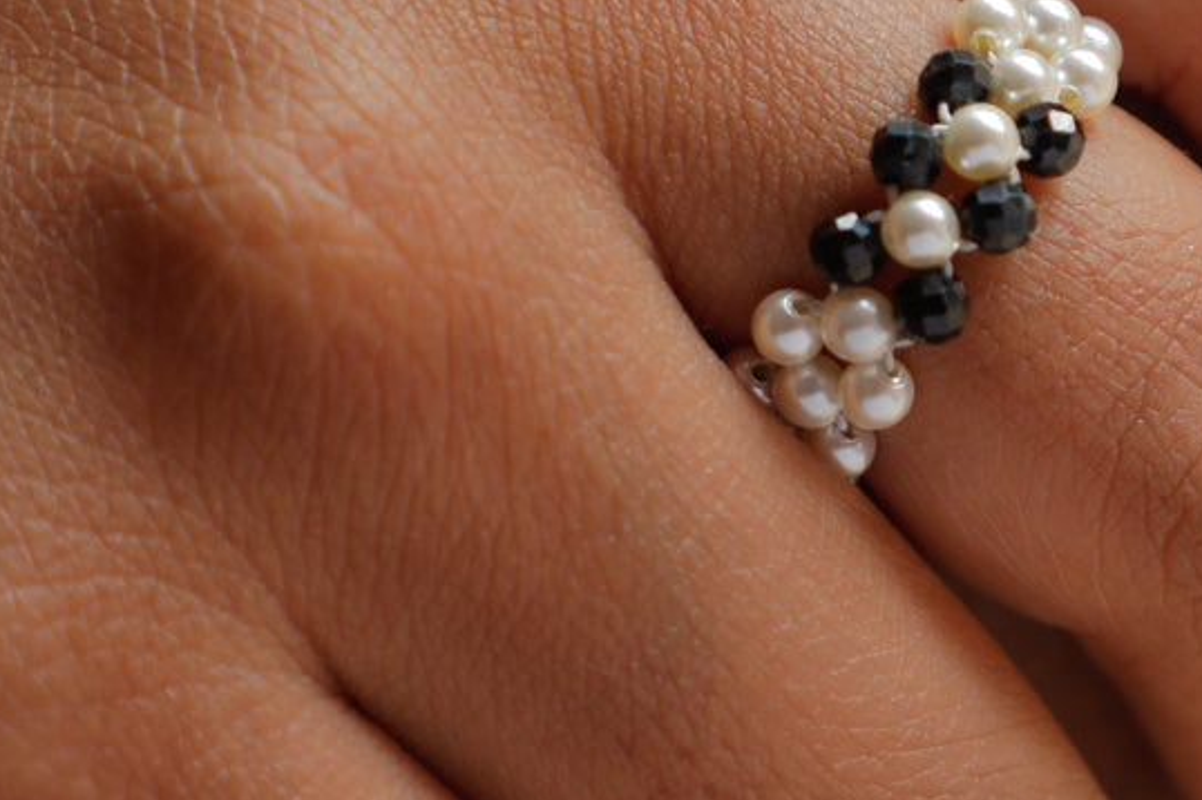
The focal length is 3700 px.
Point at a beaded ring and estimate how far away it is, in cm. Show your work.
Pixel: (926, 231)
Edge pixels: (798, 430), (1066, 1)
Span in pixels = √((1066 - 798)² + (430 - 1)²) = 506 px
Real span ≈ 1.9 cm
Distance = focal length × real span / span in pixels = 3700 × 1.9 / 506 = 13.9 cm
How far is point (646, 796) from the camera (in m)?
0.139
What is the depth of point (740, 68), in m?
0.141
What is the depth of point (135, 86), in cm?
14.0
